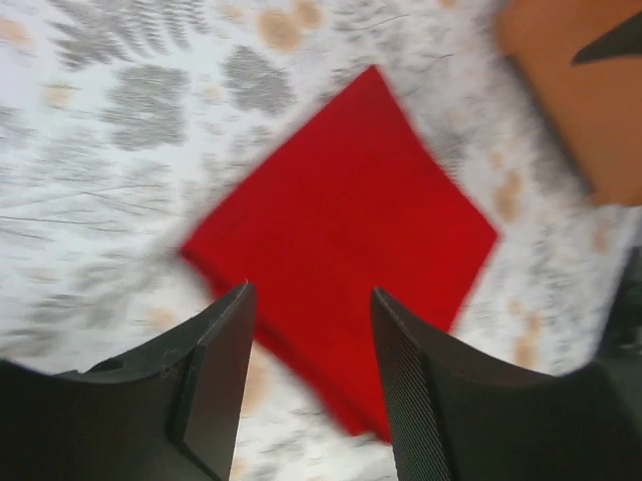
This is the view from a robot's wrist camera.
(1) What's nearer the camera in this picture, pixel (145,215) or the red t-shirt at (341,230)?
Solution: pixel (145,215)
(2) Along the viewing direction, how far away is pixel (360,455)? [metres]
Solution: 0.303
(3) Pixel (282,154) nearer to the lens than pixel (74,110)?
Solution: No
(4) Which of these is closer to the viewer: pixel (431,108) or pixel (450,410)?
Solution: pixel (450,410)
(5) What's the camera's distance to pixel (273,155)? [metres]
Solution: 0.296
